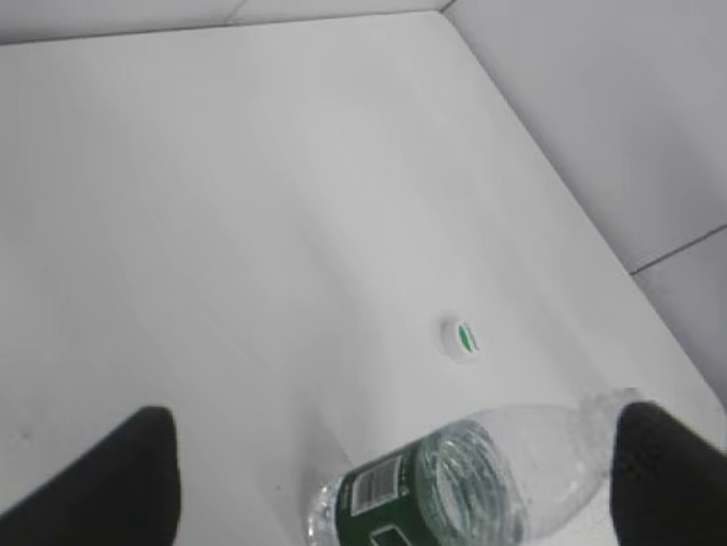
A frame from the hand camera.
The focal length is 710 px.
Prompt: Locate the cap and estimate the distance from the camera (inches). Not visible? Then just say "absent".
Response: 462,337, 21.0 inches

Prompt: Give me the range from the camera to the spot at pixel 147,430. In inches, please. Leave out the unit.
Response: 4.2

